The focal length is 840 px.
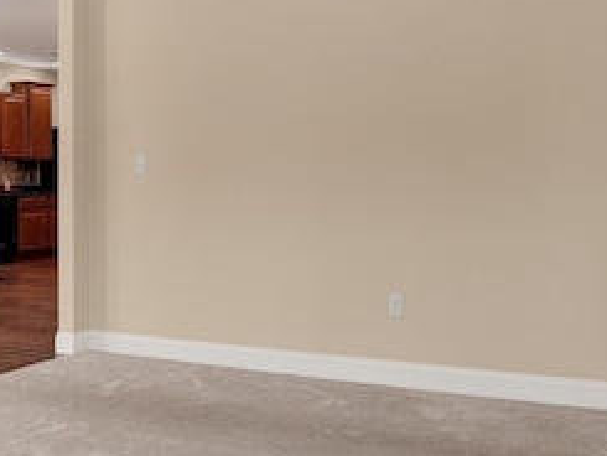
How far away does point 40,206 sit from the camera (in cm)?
1123

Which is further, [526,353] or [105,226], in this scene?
[105,226]

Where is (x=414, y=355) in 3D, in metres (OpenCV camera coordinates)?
(0.58, 0.68, 4.65)

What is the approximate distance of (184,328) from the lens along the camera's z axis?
518 cm

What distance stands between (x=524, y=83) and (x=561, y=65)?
0.19 meters

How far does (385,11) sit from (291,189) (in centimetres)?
112

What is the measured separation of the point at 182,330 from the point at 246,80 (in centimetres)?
159

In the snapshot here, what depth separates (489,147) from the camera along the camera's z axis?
4.42 metres

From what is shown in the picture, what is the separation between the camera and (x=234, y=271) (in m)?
5.03

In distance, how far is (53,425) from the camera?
380 centimetres

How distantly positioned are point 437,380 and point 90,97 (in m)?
2.74

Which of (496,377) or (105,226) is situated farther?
(105,226)

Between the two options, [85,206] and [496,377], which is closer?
[496,377]

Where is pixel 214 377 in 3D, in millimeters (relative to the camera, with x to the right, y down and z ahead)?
(-517, 841, 4775)

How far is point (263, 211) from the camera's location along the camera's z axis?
4934 millimetres

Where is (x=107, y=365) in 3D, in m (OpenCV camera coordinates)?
(-1.19, 0.82, 5.00)

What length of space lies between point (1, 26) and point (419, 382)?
6.48m

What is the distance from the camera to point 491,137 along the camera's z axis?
442 cm

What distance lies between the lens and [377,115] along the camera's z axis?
4645 millimetres

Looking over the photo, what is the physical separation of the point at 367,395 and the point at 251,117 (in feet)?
5.60

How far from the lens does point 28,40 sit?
9866mm
